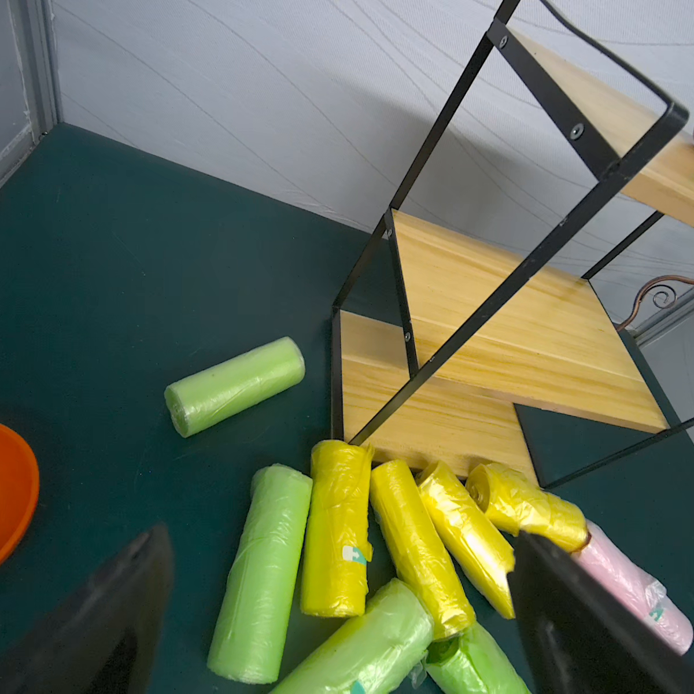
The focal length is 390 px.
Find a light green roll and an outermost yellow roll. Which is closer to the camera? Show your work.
Light green roll: at (250, 632), depth ≈ 27.6 cm
Outermost yellow roll: at (339, 550), depth ≈ 32.2 cm
Compare the depths: 27.6 < 32.2
Closer to the camera: light green roll
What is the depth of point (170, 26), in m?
0.498
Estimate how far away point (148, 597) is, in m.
0.086
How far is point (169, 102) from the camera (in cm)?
56.0
